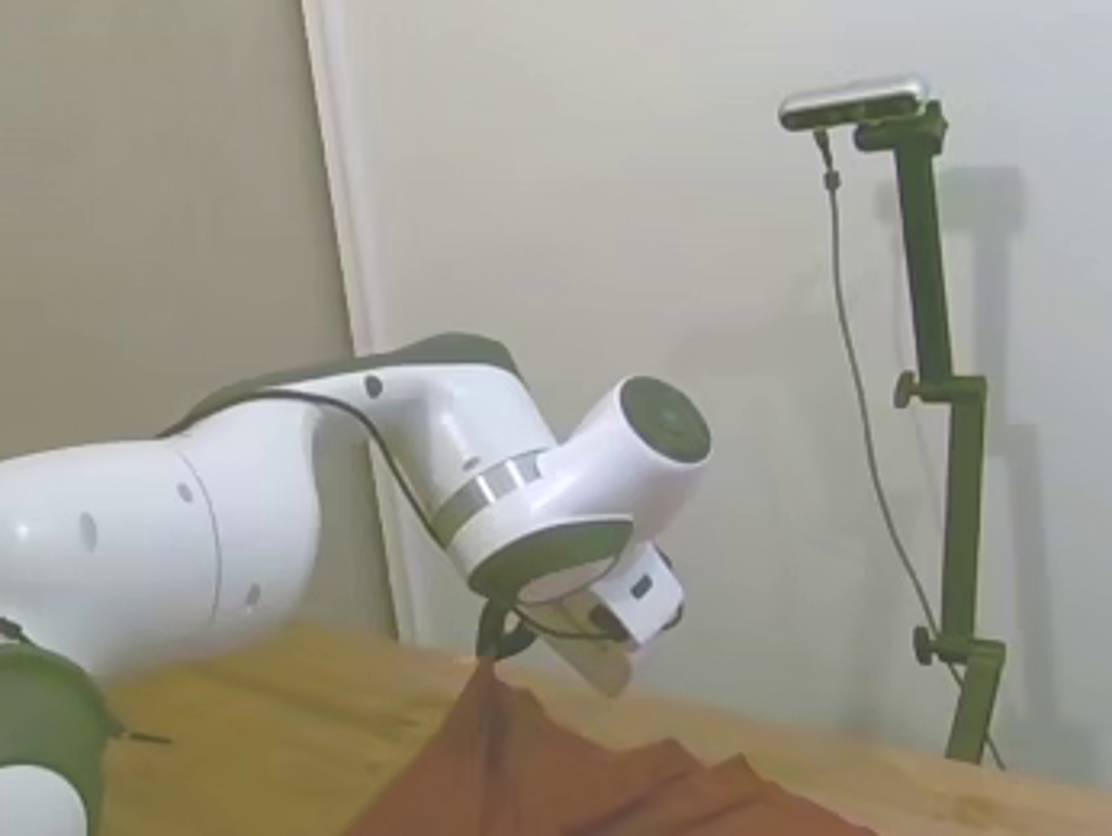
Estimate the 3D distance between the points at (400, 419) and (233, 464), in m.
0.209
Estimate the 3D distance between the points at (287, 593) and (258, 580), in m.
0.020
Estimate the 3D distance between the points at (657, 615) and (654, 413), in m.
0.178
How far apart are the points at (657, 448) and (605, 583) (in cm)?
14.4
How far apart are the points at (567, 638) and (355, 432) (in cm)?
28.1
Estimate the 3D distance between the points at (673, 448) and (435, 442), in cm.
14.4
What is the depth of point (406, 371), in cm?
76.9
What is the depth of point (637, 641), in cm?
87.0
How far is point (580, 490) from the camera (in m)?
0.754
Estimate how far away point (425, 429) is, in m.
0.778
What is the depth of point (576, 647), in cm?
93.7
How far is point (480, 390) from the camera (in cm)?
78.2
